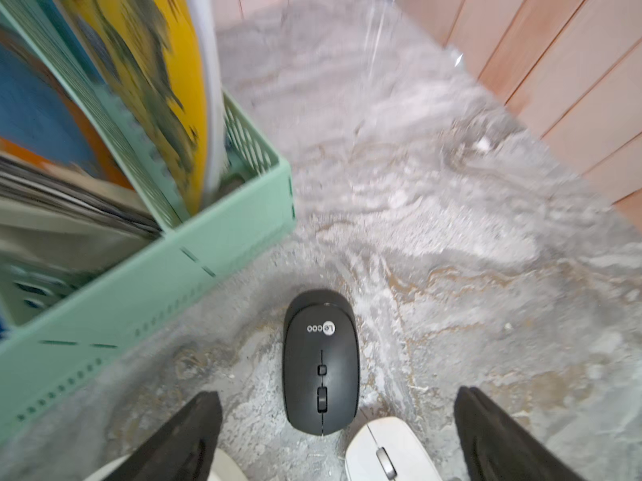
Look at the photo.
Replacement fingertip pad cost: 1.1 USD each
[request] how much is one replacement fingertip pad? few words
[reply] 1.1 USD each
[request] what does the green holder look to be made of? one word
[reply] Plastic
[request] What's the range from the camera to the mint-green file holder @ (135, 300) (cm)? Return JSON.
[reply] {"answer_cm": 17.0}
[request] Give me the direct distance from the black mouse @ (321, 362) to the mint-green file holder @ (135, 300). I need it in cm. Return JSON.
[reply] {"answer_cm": 12.5}
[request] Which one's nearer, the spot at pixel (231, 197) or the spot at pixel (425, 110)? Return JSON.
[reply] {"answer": "spot at pixel (231, 197)"}
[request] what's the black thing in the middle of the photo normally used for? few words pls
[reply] Moving a computer's cursor
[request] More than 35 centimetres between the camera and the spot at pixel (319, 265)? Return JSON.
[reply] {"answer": false}
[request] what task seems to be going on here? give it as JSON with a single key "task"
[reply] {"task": "reaching for a computer mouse with a gripper"}
